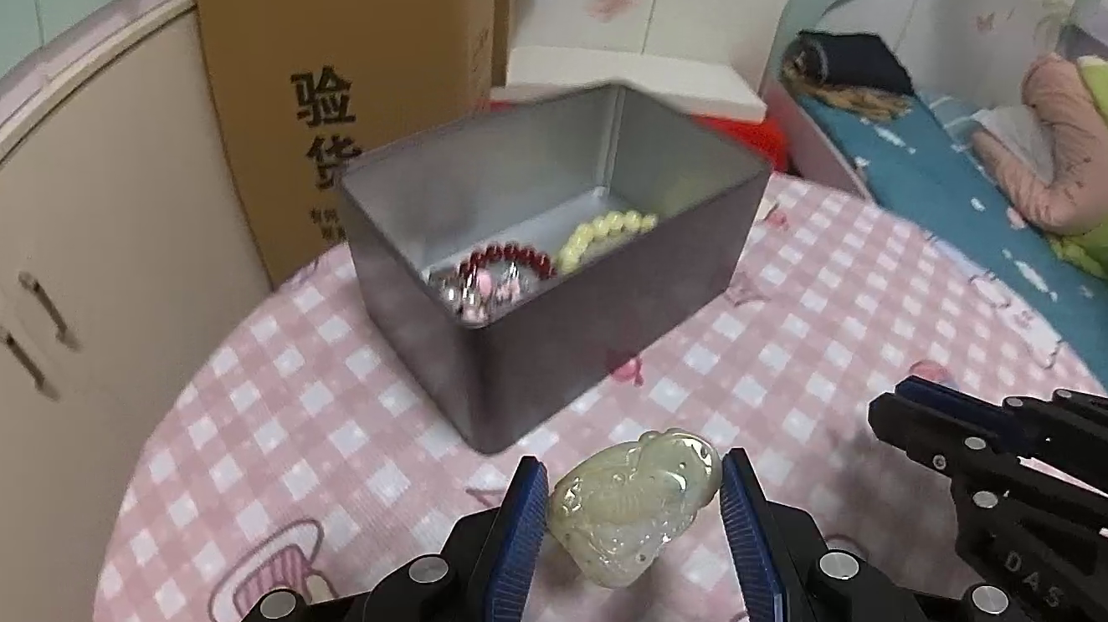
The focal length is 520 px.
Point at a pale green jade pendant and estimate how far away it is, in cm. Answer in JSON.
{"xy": [634, 514], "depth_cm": 11.1}
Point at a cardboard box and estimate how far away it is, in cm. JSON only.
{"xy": [346, 67], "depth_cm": 59.5}
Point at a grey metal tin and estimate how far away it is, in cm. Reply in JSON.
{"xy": [622, 326], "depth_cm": 17.7}
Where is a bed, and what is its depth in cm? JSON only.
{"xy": [945, 175], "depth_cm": 110.3}
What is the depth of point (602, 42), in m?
1.28
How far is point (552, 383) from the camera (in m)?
0.16
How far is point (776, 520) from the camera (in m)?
0.09
